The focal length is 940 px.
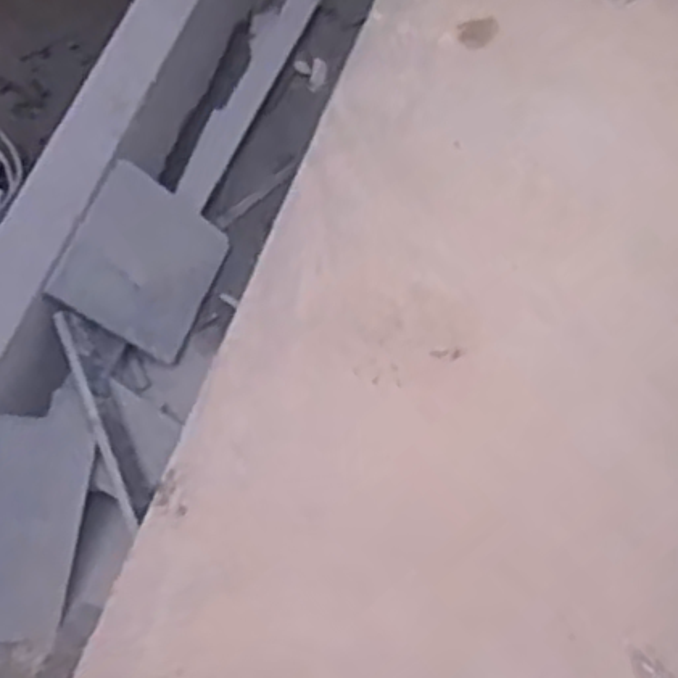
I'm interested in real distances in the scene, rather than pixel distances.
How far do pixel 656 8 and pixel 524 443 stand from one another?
0.931 meters

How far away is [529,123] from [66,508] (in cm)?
102.2

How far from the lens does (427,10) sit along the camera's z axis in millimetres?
1759

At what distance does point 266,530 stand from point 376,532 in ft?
0.522

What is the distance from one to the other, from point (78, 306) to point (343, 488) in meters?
0.543

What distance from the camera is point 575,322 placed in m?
1.515

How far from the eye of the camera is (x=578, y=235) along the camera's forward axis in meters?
1.565

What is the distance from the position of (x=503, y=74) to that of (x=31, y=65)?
0.971 metres

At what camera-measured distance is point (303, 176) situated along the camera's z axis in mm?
1690

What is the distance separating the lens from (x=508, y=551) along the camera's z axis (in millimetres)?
1411

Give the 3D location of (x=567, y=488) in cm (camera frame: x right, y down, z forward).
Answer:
(35.7, 23.3, 142.8)

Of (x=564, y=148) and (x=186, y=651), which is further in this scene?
(x=564, y=148)

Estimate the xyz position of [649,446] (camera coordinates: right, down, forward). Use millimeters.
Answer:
(495, 173, 1441)

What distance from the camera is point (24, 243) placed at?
5.494ft

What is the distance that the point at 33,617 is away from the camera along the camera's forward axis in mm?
1575

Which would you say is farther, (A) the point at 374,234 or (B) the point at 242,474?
(A) the point at 374,234

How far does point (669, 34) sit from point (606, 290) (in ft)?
1.953

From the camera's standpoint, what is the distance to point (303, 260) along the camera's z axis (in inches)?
64.53

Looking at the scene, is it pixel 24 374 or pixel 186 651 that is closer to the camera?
pixel 186 651

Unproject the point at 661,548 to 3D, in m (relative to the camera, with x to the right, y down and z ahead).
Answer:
(0.499, 0.325, 1.406)

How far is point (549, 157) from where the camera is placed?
163.1 cm
